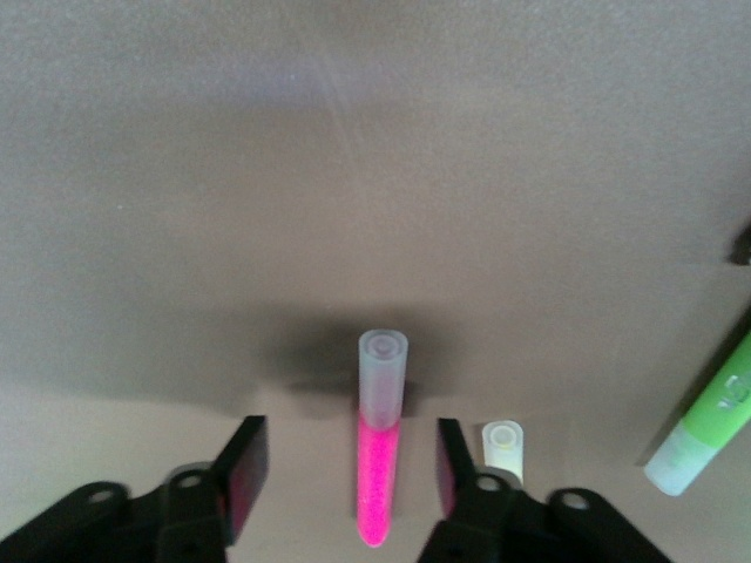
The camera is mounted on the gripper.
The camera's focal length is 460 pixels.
1. Fingertips to the pink marker at (381, 346), what's the distance? A rough figure will do.
0.05 m
2. In the wrist view, how should the gripper be shifted to sit in line with the green marker at (721, 411)? A rough figure will do.
Right 0.13 m, then up 0.02 m
